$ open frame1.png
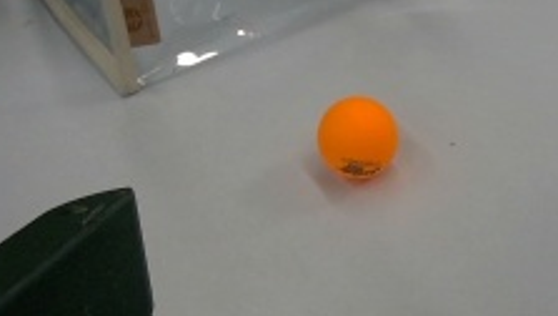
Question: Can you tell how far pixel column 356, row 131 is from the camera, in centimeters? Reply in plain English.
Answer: Its depth is about 25.4 cm.

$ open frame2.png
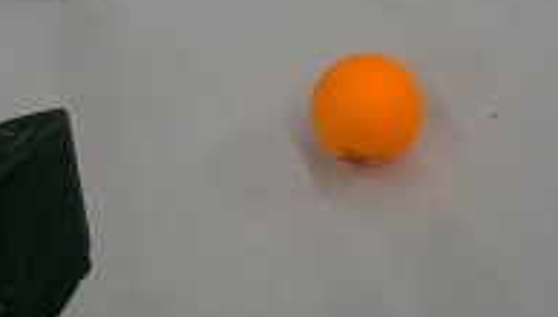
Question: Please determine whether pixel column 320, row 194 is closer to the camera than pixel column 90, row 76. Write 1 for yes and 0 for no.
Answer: 1

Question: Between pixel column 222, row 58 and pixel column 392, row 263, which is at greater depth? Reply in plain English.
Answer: Pixel column 222, row 58 is deeper.

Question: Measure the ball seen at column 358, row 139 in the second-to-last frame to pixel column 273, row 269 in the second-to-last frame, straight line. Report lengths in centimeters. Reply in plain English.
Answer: The distance is about 7.1 cm.

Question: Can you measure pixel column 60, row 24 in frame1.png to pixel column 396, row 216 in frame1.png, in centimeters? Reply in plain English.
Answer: Best guess: 29.4 cm.

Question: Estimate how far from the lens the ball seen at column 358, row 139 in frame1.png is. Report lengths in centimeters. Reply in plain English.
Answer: 25.3 cm from the camera.

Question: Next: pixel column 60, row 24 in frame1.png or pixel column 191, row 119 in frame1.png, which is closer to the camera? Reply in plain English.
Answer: Going with pixel column 191, row 119 in frame1.png.

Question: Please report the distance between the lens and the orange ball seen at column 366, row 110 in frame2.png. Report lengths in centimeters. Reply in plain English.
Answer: About 20.7 cm.

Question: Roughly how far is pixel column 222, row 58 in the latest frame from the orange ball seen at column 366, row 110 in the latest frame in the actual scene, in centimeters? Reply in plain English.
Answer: Best guess: 8.3 cm.

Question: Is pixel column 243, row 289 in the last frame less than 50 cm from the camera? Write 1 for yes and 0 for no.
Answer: 1

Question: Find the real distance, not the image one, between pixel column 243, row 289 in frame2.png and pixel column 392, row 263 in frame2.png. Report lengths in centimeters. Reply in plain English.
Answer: 5.2 cm or so.

